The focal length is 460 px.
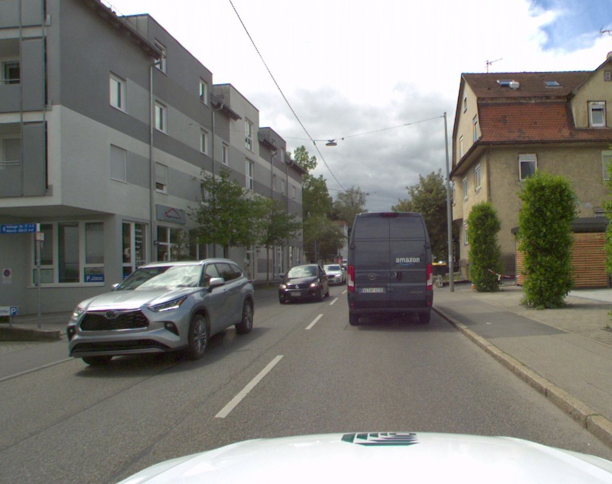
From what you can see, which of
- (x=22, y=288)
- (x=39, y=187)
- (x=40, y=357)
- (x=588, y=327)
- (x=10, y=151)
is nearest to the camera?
(x=588, y=327)

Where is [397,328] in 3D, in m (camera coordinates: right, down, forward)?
(2.21, 2.01, 10.55)

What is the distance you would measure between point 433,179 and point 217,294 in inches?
1344

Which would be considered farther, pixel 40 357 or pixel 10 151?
pixel 10 151

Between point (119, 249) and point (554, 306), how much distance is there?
53.4 feet

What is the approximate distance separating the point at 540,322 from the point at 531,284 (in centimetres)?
265

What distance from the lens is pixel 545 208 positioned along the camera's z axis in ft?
37.8

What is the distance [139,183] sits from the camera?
69.9 ft

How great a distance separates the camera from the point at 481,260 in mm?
18303

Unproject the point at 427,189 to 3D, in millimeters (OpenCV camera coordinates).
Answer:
(10963, -4531, 39573)

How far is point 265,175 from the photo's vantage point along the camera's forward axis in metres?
37.5

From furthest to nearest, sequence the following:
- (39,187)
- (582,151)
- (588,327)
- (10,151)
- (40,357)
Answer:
(582,151) > (10,151) > (39,187) > (40,357) > (588,327)

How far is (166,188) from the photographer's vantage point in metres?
23.4

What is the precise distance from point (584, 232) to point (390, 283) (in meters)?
10.8

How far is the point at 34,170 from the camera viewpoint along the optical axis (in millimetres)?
17079

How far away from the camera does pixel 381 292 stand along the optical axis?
10.4m

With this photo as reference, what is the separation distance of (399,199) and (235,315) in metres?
31.7

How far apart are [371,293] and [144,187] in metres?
14.5

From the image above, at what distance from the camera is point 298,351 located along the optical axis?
799cm

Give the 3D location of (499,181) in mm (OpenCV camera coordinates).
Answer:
(11304, -3470, 25292)

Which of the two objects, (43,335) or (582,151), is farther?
(582,151)

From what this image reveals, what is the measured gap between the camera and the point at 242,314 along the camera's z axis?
10.5 metres

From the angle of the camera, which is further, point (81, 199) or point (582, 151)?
point (582, 151)
